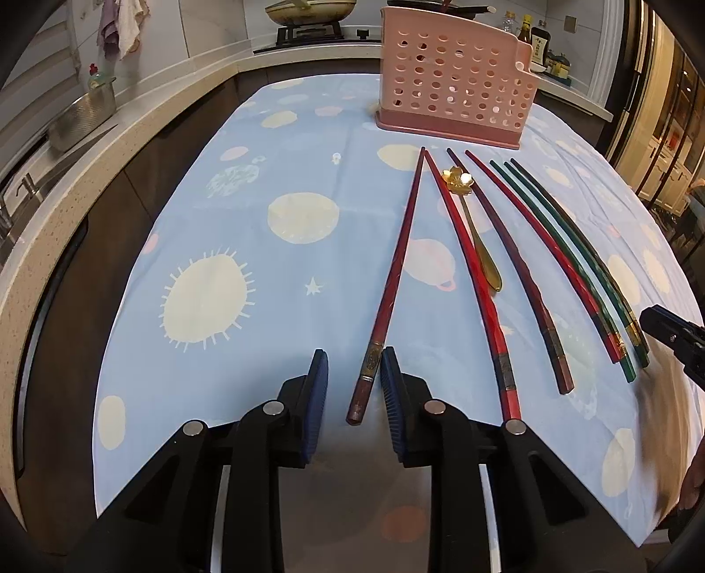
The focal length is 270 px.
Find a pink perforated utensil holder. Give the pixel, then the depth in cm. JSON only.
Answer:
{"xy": [454, 83], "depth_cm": 20.7}

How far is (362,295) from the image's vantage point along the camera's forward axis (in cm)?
14.6

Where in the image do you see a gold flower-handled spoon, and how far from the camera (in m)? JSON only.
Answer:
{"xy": [474, 229], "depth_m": 0.175}

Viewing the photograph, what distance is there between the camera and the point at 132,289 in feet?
0.490

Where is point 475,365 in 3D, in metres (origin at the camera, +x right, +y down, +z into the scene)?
(0.062, 0.040, 0.123)

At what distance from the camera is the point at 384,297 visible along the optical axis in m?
0.145

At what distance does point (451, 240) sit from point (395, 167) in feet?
0.296

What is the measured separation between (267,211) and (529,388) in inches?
7.90

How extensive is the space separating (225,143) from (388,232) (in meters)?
0.232

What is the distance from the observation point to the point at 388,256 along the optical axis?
160 mm

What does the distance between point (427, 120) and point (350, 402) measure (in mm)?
282

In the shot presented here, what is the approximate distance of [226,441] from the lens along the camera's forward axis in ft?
0.205

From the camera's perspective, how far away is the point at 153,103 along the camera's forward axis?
0.994ft

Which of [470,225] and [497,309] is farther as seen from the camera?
[470,225]

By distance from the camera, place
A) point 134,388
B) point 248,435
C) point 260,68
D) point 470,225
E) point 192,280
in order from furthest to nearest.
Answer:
point 260,68 → point 470,225 → point 192,280 → point 134,388 → point 248,435

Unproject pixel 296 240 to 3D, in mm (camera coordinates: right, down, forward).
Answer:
(-36, -29, 168)

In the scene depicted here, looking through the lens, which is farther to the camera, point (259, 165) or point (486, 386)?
point (259, 165)

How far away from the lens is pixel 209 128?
46.3 cm

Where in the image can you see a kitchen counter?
(110, 146)

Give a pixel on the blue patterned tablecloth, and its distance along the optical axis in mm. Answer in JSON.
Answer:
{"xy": [247, 264], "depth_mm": 158}

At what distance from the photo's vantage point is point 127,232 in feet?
0.902
